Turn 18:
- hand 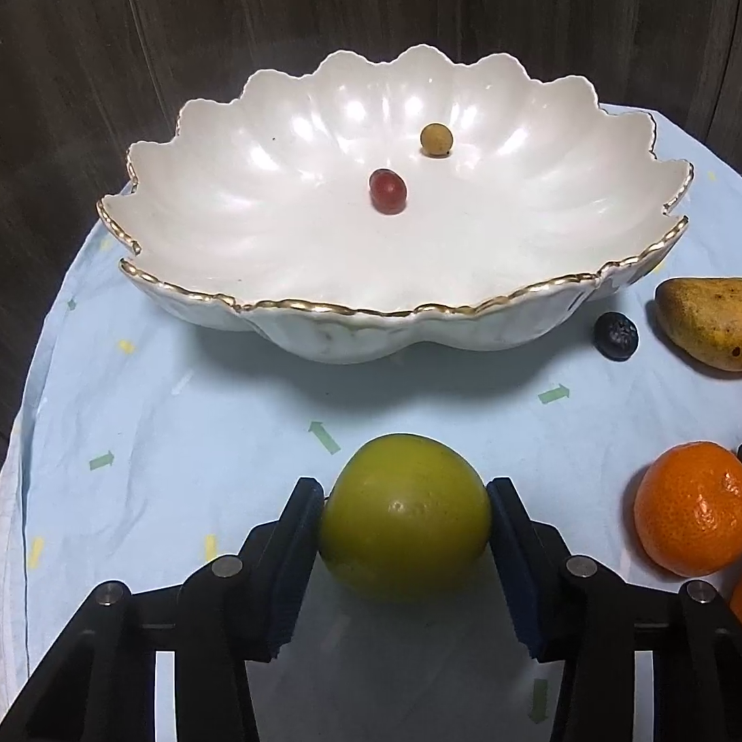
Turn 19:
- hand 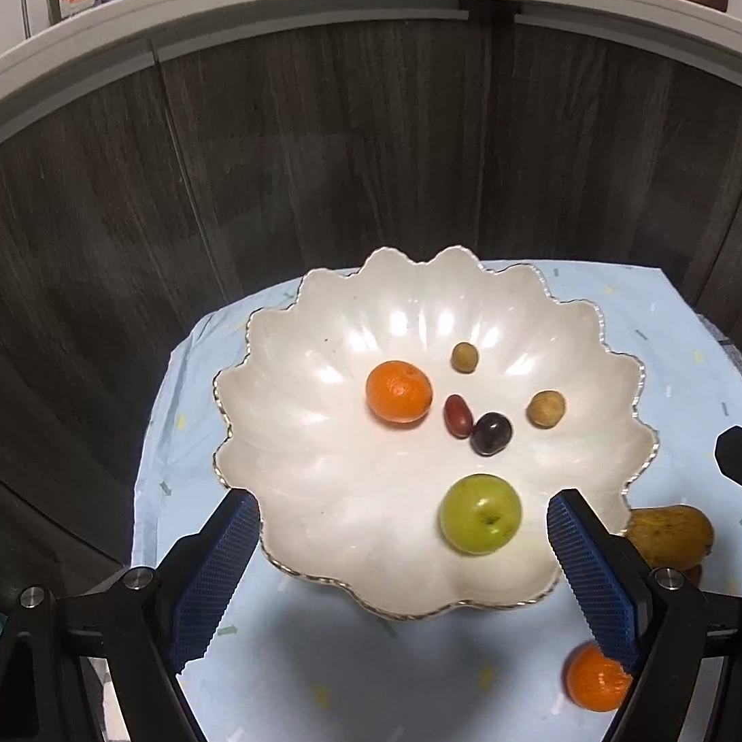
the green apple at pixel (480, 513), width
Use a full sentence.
The breadth of the green apple at pixel (480, 513) is about 0.048 m.
